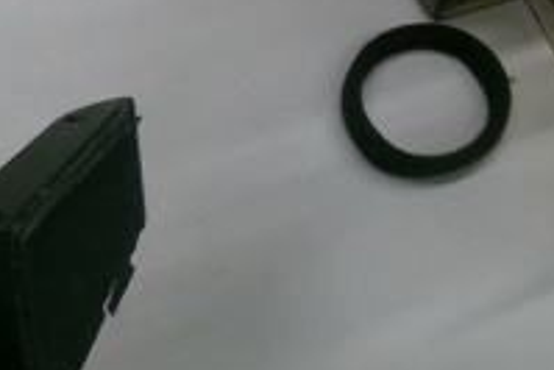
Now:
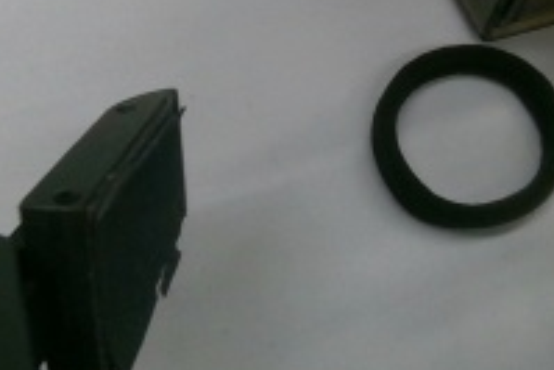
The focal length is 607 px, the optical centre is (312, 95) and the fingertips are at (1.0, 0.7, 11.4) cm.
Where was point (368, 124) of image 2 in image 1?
[338, 94]
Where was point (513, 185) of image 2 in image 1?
[465, 138]
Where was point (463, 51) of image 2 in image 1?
[418, 29]
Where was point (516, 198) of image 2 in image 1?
[467, 149]
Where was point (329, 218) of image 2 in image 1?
[307, 175]
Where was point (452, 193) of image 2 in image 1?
[412, 147]
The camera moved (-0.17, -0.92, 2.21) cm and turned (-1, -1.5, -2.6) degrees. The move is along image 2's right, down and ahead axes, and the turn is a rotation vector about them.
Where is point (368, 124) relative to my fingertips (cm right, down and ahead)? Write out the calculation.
Match in image 1: (338, 94)
Lens distortion: small
Corrected for the turn = (338, 94) rotated by (1, 1.5, 2.6) degrees = (354, 85)
Parallax in y = 85 − 124 = -39 px
Pixels from centre = 85 − 95 = -10 px
Depth = (focal length × move down − pixels from centre × move ahead) ÷ parallax = (607 × (-0.92) − (-10) × 2.21) ÷ (-39) = (-558.44 − (-22.1)) ÷ (-39) = -536.34 ÷ (-39) = 13.8 cm
Right of the camera = (x − centre x) × depth ÷ focal length = (368 − 312) × 13.8 ÷ 607 = 1.3 cm
Down from the camera = (y − centre y) × depth ÷ focal length = (124 − 95) × 13.8 ÷ 607 = 0.7 cm
Offset = (right, down, depth) − fingertips = (1.3, 0.7, 13.8) − (1.0, 0.7, 11.4) = (0.3, 0.0, 2.4) cm
Between the fingers? no
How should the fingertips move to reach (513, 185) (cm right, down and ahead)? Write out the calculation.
Match in image 1: (465, 138)
Lens distortion: small
Corrected for the turn = (465, 138) rotated by (1, 1.5, 2.6) degrees = (480, 135)
Parallax in y = 135 − 185 = -50 px
Pixels from centre = 135 − 95 = 40 px
Depth = (focal length × move down − pixels from centre × move ahead) ÷ parallax = (607 × (-0.92) − 40 × 2.21) ÷ (-50) = (-558.44 − 88.4) ÷ (-50) = -646.84 ÷ (-50) = 12.9 cm
Right of the camera = (x − centre x) × depth ÷ focal length = (513 − 312) × 12.9 ÷ 607 = 4.3 cm
Down from the camera = (y − centre y) × depth ÷ focal length = (185 − 95) × 12.9 ÷ 607 = 1.9 cm
Offset = (right, down, depth) − fingertips = (4.3, 1.9, 12.9) − (1.0, 0.7, 11.4) = (3.3, 1.2, 1.5) cm
Between the fingers? maybe
